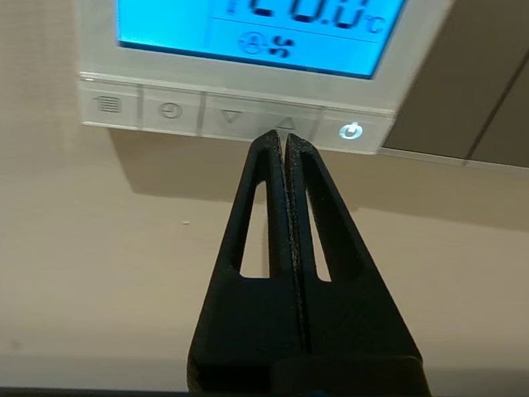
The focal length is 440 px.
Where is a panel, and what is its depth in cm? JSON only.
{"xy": [93, 14], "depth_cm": 9.7}
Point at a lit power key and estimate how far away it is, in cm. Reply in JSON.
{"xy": [351, 131], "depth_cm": 12.3}
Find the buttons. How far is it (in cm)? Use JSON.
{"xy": [170, 111], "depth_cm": 11.6}
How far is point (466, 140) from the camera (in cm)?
12.9
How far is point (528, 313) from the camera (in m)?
0.239
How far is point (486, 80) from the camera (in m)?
0.117
